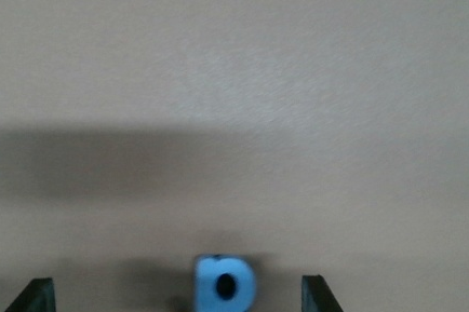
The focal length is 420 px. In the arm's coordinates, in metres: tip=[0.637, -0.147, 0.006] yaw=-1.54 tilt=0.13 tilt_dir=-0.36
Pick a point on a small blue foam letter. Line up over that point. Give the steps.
Small blue foam letter: pixel (224, 280)
Going straight down, the gripper lands at: (179, 272)
Error right in the picture ≈ 0.019 m
Error up in the picture ≈ -0.003 m
Picture right, in the arm's axes = (cos(yaw), sin(yaw)) = (cos(-1.54), sin(-1.54)) = (0.031, -1.000)
Picture up, in the arm's axes = (-sin(yaw), cos(yaw)) = (1.000, 0.031)
Move = error right × picture right + error up × picture up = 0.019 × (0.031, -1.000) + (-0.003) × (1.000, 0.031) = (-0.002, -0.019) m
Goal = tip + move = (0.637, -0.147) + (-0.002, -0.019) = (0.635, -0.166) m
Distance to move = √((-0.002)² + (-0.019)²) = 0.019 m
Lined up to begin with (within 0.02 m)? 0.019 < 0.02, so yes
